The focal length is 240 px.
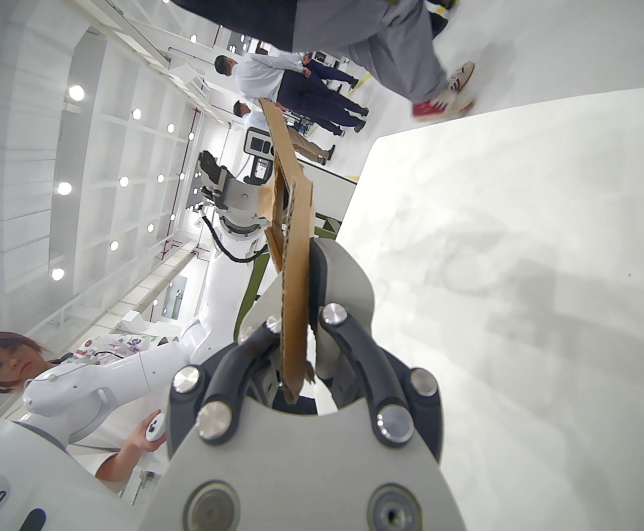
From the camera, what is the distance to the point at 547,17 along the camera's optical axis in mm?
848

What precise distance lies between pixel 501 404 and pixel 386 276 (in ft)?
0.783

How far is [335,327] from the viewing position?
0.078 metres

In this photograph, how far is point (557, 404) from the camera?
5.89 inches

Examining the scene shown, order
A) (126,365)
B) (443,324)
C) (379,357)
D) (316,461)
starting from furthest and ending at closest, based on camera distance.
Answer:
(126,365)
(443,324)
(379,357)
(316,461)

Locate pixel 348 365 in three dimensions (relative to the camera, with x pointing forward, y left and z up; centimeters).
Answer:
(7.5, -1.1, -3.6)

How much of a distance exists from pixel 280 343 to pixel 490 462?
23.6 cm

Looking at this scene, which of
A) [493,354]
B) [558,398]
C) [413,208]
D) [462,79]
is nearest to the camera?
[558,398]

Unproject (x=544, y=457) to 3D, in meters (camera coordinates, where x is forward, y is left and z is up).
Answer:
(0.145, -0.165, -0.147)

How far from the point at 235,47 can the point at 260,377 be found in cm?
785.7

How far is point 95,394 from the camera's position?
41.4cm

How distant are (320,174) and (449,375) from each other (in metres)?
1.451

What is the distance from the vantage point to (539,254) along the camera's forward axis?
0.192 metres

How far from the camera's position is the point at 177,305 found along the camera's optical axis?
5655 millimetres

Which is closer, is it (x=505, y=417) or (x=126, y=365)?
(x=505, y=417)

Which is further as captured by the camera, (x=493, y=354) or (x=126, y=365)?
(x=126, y=365)

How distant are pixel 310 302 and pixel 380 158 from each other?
522mm

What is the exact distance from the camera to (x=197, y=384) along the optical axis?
0.067 meters

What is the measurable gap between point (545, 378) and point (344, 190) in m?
1.502

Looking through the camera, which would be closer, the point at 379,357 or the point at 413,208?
the point at 379,357

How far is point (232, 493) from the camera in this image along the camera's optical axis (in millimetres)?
44

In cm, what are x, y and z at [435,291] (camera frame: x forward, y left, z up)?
(29.2, -15.1, -4.9)

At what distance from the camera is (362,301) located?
9.0 cm
